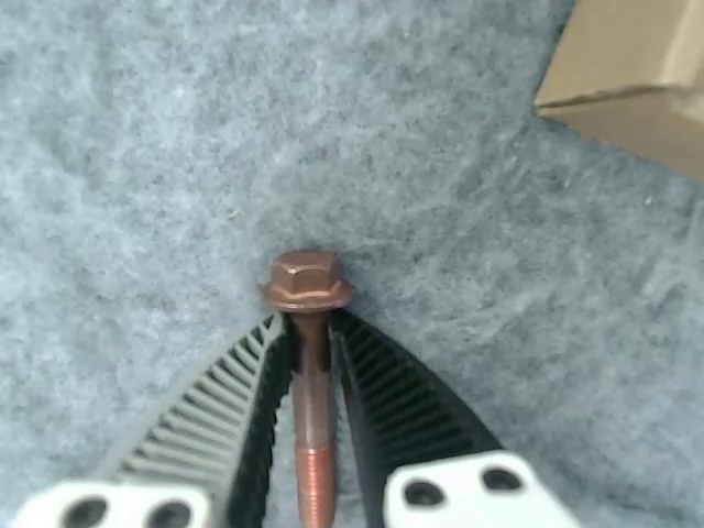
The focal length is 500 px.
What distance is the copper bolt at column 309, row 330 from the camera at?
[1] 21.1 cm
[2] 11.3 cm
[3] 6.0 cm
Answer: [2] 11.3 cm
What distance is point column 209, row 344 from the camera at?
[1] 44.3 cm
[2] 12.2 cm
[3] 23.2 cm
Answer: [2] 12.2 cm
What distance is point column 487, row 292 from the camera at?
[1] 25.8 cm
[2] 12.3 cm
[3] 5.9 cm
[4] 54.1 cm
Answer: [2] 12.3 cm
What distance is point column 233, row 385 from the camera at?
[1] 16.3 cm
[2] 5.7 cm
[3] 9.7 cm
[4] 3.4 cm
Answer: [3] 9.7 cm
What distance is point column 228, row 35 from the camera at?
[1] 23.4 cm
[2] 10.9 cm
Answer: [2] 10.9 cm
